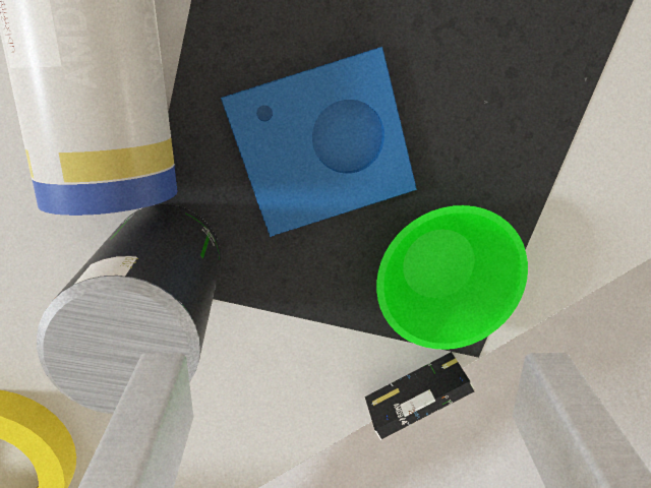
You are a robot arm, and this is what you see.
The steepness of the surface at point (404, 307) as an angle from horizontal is 55 degrees.
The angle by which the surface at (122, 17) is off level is 46 degrees.
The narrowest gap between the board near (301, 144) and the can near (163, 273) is 3.2 cm.
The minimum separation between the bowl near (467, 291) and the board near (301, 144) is 1.9 cm.
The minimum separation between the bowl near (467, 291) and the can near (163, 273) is 9.5 cm.
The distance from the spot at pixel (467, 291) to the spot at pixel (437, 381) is 6.5 cm.
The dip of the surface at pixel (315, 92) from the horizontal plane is 0 degrees.
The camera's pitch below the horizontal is 70 degrees.
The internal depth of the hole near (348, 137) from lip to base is 0.7 cm.
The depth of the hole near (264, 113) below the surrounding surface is 0.4 cm.
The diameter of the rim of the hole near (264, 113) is 0.9 cm.
